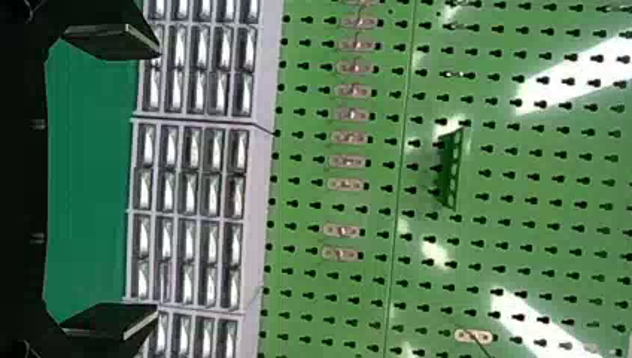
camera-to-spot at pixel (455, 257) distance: 68 cm
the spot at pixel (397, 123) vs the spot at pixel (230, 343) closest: the spot at pixel (230, 343)
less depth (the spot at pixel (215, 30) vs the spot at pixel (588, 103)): the spot at pixel (215, 30)
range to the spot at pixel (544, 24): 66 cm
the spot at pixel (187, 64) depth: 56 cm
